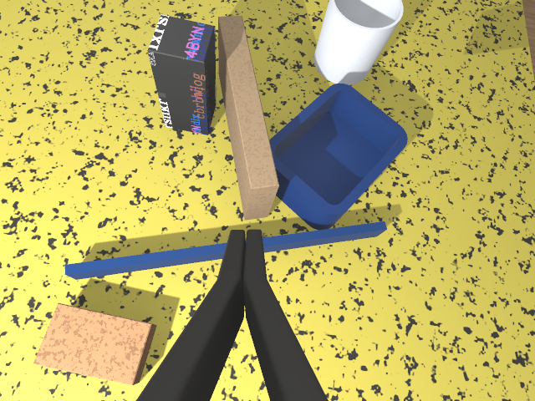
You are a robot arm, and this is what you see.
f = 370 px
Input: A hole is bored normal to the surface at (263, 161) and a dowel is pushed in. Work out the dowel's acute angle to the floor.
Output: 90 deg
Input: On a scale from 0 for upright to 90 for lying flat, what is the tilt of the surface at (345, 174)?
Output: 90 deg
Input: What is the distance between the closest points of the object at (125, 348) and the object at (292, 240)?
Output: 0.9 inches
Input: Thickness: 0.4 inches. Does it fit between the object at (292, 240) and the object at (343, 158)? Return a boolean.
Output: false
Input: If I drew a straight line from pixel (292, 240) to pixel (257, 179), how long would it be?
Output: 2.9 inches
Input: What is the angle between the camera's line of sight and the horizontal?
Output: 67 deg
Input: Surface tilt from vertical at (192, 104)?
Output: 0 deg
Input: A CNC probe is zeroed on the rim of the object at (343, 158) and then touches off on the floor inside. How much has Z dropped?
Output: 1.5 inches
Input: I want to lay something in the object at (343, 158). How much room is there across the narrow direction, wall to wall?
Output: 3.1 inches
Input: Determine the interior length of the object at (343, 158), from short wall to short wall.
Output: 4.2 inches
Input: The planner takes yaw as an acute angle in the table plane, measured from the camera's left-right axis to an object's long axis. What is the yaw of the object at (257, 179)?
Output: 79 deg
